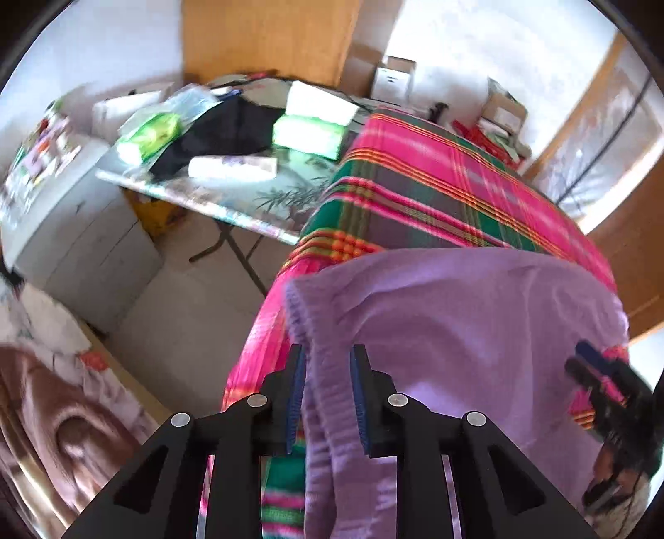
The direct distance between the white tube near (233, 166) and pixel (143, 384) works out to 78.9 cm.
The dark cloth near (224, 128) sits 40.9 cm from the camera.
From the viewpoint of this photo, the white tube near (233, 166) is 37.2 cm away.
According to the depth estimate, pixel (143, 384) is 66.0 cm from the camera.
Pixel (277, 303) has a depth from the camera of 18.0 cm.
